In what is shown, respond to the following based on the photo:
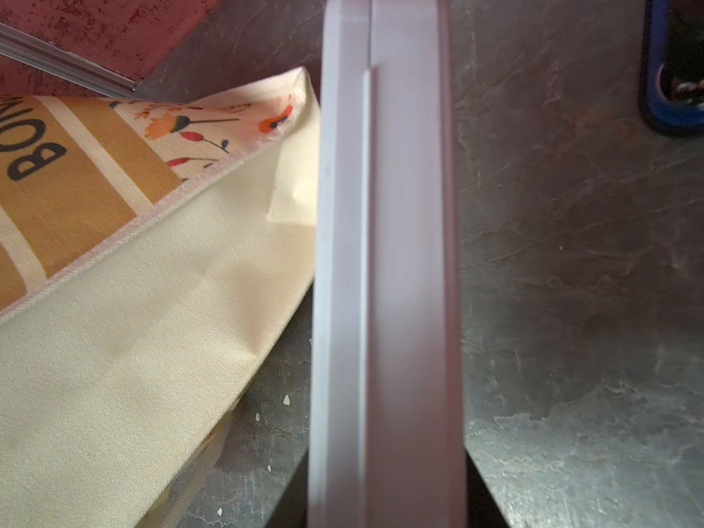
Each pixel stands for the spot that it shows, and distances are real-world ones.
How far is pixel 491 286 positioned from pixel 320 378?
163mm

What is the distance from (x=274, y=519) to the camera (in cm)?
6.7

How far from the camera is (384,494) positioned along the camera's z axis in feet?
0.187

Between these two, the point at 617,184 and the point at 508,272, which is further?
the point at 508,272

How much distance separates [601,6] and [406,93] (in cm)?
18.8

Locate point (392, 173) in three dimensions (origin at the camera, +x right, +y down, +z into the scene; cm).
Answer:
(0.8, -1.6, 6.5)

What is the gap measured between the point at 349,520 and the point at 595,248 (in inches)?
6.75

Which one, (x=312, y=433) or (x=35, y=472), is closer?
(x=312, y=433)

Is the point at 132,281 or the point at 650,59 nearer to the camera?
the point at 650,59

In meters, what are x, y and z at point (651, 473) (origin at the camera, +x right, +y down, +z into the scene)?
(0.135, 0.088, 0.143)

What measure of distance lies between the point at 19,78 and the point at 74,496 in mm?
743

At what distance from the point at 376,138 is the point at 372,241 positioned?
0.064 feet

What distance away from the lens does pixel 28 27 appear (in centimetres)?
59.8

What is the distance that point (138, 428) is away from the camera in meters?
0.200

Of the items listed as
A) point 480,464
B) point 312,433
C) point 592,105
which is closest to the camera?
point 312,433

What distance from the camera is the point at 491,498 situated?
68mm

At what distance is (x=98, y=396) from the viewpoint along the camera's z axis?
198 mm

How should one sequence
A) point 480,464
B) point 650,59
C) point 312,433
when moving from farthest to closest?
point 480,464 > point 650,59 > point 312,433

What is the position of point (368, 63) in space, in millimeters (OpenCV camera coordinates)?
(4, -39, 69)

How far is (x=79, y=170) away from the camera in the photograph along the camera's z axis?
0.622 feet

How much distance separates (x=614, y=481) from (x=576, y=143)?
0.158 m

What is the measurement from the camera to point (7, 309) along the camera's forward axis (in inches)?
6.16

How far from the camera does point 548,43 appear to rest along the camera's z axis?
0.612 feet
